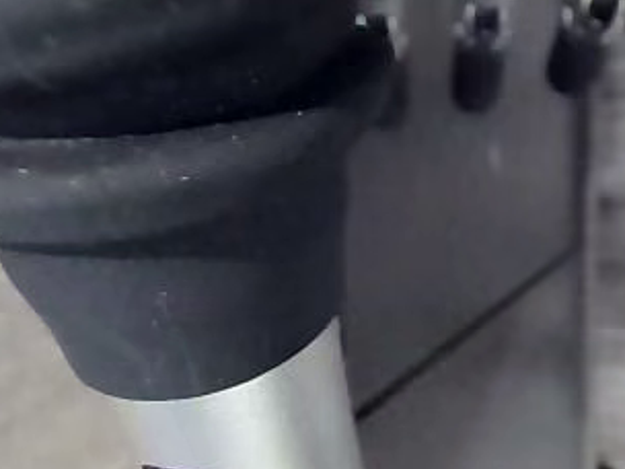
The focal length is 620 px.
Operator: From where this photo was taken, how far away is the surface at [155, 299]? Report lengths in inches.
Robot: The distance from the camera to the surface at [155, 299] is 2.8 in.
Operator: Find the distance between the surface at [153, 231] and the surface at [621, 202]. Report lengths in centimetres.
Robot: distance from the surface at [153, 231] to the surface at [621, 202] is roughly 64.8 cm
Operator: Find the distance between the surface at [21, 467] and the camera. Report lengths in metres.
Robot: The depth of the surface at [21, 467] is 0.161 m.
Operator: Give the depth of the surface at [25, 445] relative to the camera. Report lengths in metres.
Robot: The z-distance from the camera to the surface at [25, 445] is 0.160 m.
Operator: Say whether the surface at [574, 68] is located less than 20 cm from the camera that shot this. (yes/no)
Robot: Yes
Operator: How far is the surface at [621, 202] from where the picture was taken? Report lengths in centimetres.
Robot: The camera sees the surface at [621, 202] at a depth of 61.5 cm.
